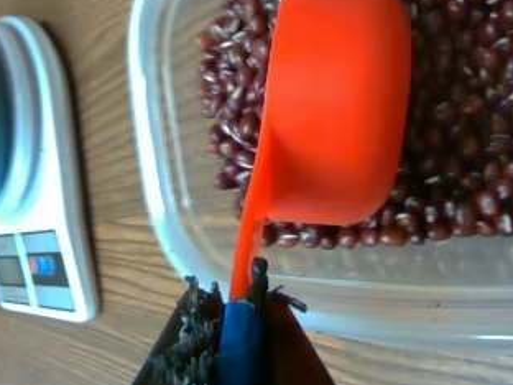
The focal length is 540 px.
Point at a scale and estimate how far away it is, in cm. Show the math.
Location: (32, 219)
Endpoints: (5, 16), (46, 316)
Span in pixels = √((46 − 5)² + (316 − 16)²) = 303 px
Actual span ≈ 21.2 cm
Depth = focal length × actual span / span in pixels = 540 × 21.2 / 303 = 37.8 cm
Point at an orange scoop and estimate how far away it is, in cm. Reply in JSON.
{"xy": [339, 69], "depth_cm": 10.6}
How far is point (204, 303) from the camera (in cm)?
8.3
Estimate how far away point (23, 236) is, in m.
0.38
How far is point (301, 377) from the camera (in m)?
0.06
